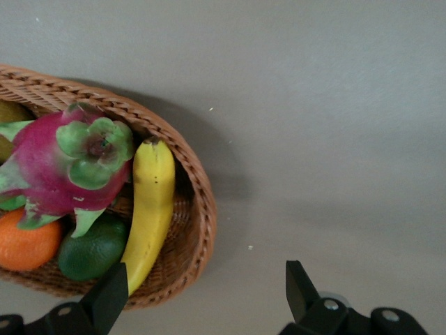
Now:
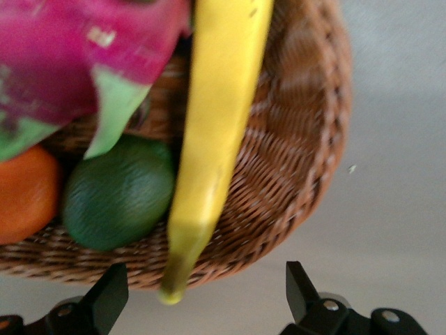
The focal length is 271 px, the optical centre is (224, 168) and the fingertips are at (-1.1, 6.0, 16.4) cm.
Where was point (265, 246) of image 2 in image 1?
[170, 292]
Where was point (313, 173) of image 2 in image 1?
[196, 257]
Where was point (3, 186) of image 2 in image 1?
[28, 241]
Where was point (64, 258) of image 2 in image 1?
[56, 281]
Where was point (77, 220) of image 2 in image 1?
[64, 263]
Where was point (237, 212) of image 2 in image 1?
[164, 267]
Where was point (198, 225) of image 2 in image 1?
[133, 275]
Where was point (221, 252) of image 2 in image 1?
[145, 292]
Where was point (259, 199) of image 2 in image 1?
[176, 261]
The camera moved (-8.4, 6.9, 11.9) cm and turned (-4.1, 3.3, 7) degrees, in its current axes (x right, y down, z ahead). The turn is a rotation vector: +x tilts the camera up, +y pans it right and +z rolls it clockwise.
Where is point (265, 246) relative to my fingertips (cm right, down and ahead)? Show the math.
Same point in image 1: (170, 292)
Lens distortion: small
With the camera's turn undone = (170, 292) rotated by (4.1, -3.3, -7) degrees = (170, 277)
Disparity in x = 170 - 265 = -95 px
Pixels from centre = 170 - 224 = -54 px
Depth = (focal length * move right - pixels from centre * move ahead) / disparity = (271 * (-8.4) - (-54) * 11.9) / (-95) = (-2276.4 - (-642.6)) / (-95) = -1633.8 / (-95) = 17.2 cm
Right of the camera = (x - centre x) * depth / focal length = (265 - 224) * 17.2 / 271 = 2.6 cm
Down from the camera = (y - centre y) * depth / focal length = (246 - 168) * 17.2 / 271 = 5.0 cm
From the fingertips = (right, down, depth) - fingertips = (2.6, 5.0, 17.2) - (-1.1, 6.0, 16.4) = (3.7, -1.0, 0.8) cm
Between the fingers? maybe
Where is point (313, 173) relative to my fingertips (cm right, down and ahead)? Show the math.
Same point in image 1: (196, 257)
Lens distortion: small
With the camera's turn undone = (196, 257) rotated by (4.1, -3.3, -7) degrees = (191, 240)
Disparity in x = 191 - 313 = -122 px
Pixels from centre = 191 - 224 = -33 px
Depth = (focal length * move right - pixels from centre * move ahead) / disparity = (271 * (-8.4) - (-33) * 11.9) / (-122) = (-2276.4 - (-392.7)) / (-122) = -1883.7 / (-122) = 15.4 cm
Right of the camera = (x - centre x) * depth / focal length = (313 - 224) * 15.4 / 271 = 5.1 cm
Down from the camera = (y - centre y) * depth / focal length = (173 - 168) * 15.4 / 271 = 0.3 cm
From the fingertips = (right, down, depth) - fingertips = (5.1, 0.3, 15.4) - (-1.1, 6.0, 16.4) = (6.2, -5.7, -1.0) cm
Between the fingers? no
